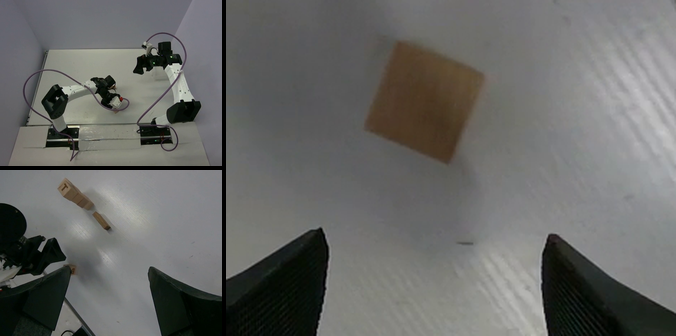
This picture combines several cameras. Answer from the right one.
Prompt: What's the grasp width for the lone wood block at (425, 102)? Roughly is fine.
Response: 3 cm or so.

